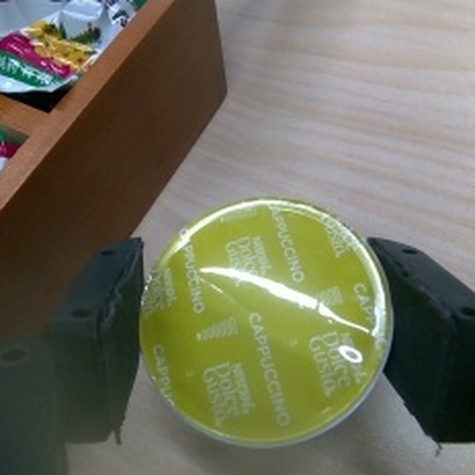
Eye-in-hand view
Determine the physical width of the yellow-lidded coffee pod.
Options: 2.8 in | 4.2 in | 1.8 in

1.8 in

What is the direct line distance between the yellow-lidded coffee pod at 267,320 and the wooden box at 66,201?
Options: 1.2 in | 3.4 in | 1.7 in | 2.4 in

2.4 in

What's the depth of the wooden box in this frame?
Options: 7.5 in | 4.4 in

4.4 in

Along the viewing direction, how far away is the yellow-lidded coffee pod?
Options: 7.0 in | 3.2 in

3.2 in

